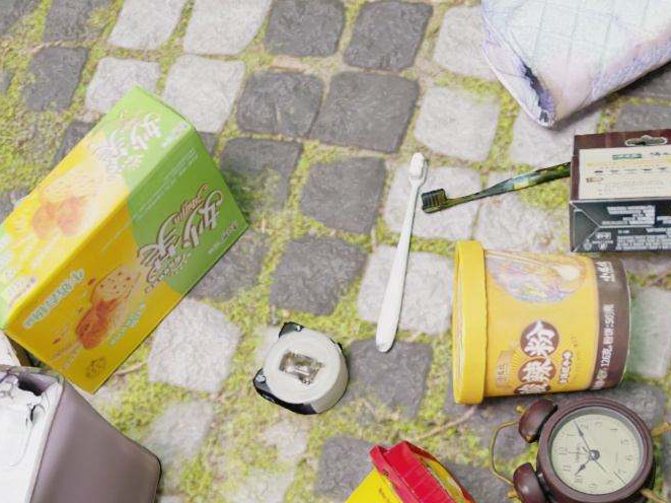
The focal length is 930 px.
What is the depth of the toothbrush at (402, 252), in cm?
76.7
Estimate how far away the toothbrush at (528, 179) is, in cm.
76.3
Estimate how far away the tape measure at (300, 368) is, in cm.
74.0
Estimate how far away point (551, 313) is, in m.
0.613
